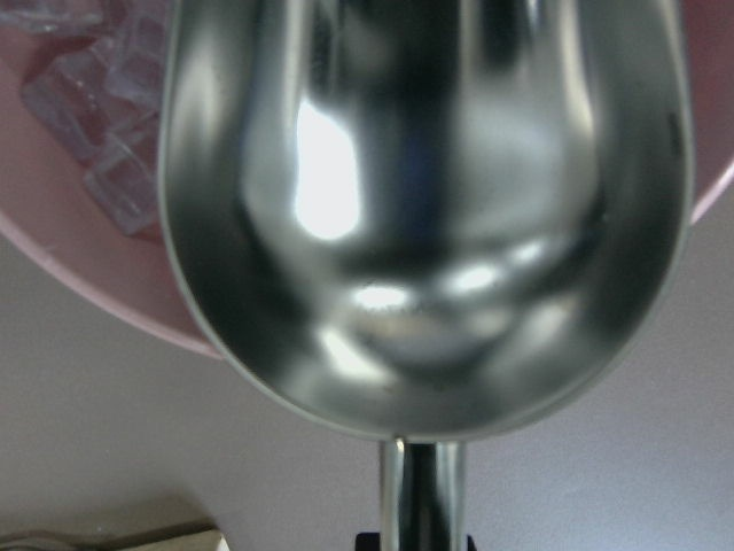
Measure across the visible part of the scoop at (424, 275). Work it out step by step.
True size ≈ 10.0 cm
Opposite edges: (177, 275), (668, 275)
Size in the image = 668 − 177 = 491 px
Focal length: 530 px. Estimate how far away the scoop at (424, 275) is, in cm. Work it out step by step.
Depth = focal length × true size ÷ size in the image = 530 × 10.0 ÷ 491 = 10.8 cm
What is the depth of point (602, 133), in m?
0.113
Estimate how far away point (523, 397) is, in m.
0.107
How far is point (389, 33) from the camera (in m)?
0.119
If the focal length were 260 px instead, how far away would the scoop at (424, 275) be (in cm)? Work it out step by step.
Depth = focal length × true size ÷ size in the image = 260 × 10.0 ÷ 491 = 5.3 cm
